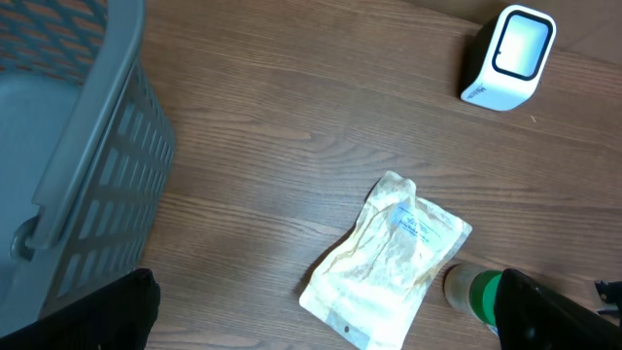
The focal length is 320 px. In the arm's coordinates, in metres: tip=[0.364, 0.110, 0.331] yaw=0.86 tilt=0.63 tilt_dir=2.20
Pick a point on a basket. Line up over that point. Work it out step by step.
Basket: pixel (87, 137)
Going straight down, the gripper lands at: (269, 239)
Error right in the image: about -0.101 m
Error up in the image: about 0.061 m
Image right, in the arm's axes = (cos(yaw), sin(yaw)) = (cos(0.86), sin(0.86)) = (0.652, 0.758)
Image up, in the arm's axes = (-sin(yaw), cos(yaw)) = (-0.758, 0.652)
Move = error right * image right + error up * image up = -0.101 * (0.652, 0.758) + 0.061 * (-0.758, 0.652) = (-0.112, -0.037) m
Goal = tip + move = (0.364, 0.110) + (-0.112, -0.037) = (0.252, 0.073) m
Length of the move = sqrt((-0.112)^2 + (-0.037)^2) = 0.118 m
Lined up already (within 0.02 m)? 0.118 >= 0.02, so no
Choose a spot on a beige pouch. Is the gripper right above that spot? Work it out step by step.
Beige pouch: pixel (363, 295)
Going straight down, the gripper lands at: (269, 239)
Error right in the image: about 0.123 m
Error up in the image: about -0.069 m
Image right, in the arm's axes = (cos(yaw), sin(yaw)) = (cos(0.86), sin(0.86)) = (0.652, 0.758)
Image up, in the arm's axes = (-sin(yaw), cos(yaw)) = (-0.758, 0.652)
Move = error right * image right + error up * image up = 0.123 * (0.652, 0.758) + (-0.069) * (-0.758, 0.652) = (0.132, 0.048) m
Goal = tip + move = (0.364, 0.110) + (0.132, 0.048) = (0.496, 0.158) m
Length of the move = sqrt(0.132^2 + 0.048^2) = 0.140 m
Lined up (within 0.02 m)? 0.140 >= 0.02, so no
